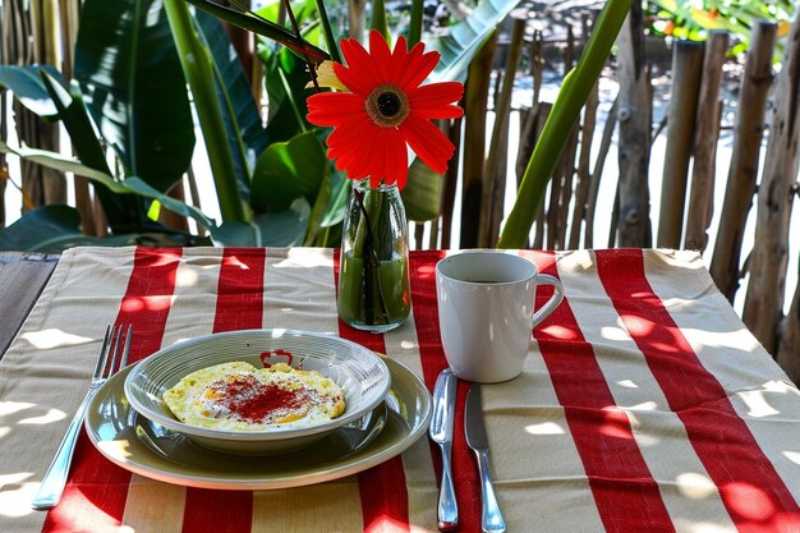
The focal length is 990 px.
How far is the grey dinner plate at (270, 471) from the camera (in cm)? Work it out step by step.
Endpoints: (85, 429), (431, 414)
True size ~ 28.3 cm
Size in the image = sqrt((431 - 85)**2 + (429 - 414)**2) = 346 px
Distance from the camera = focal length * true size / size in the image = 990 * 28.3 / 346 = 81.0 cm
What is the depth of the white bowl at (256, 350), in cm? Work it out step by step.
Endpoints: (123, 390), (389, 390)
True size ~ 24.6 cm
Size in the image = 389 - 123 = 266 px
Distance from the camera = focal length * true size / size in the image = 990 * 24.6 / 266 = 91.6 cm
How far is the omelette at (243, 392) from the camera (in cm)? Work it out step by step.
Endpoints: (162, 395), (344, 395)
True size ~ 15.6 cm
Size in the image = 344 - 162 = 182 px
Distance from the camera = focal length * true size / size in the image = 990 * 15.6 / 182 = 84.9 cm
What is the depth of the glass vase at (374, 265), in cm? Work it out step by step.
Endpoints: (367, 179), (367, 331)
True size ~ 16.7 cm
Size in the image = 331 - 179 = 152 px
Distance from the camera = focal length * true size / size in the image = 990 * 16.7 / 152 = 108.8 cm
